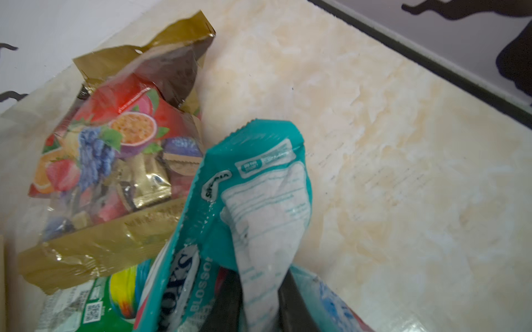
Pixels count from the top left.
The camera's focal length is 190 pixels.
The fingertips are 8 centimeters off the table.
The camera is 19 centimeters above the table.
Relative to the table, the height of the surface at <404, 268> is 0 centimeters.
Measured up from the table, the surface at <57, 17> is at 5 centimeters.
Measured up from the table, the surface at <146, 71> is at 8 centimeters.
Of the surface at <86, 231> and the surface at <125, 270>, the surface at <125, 270> is lower.
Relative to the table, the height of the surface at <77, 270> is 4 centimeters.
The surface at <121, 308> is 3 centimeters above the table.
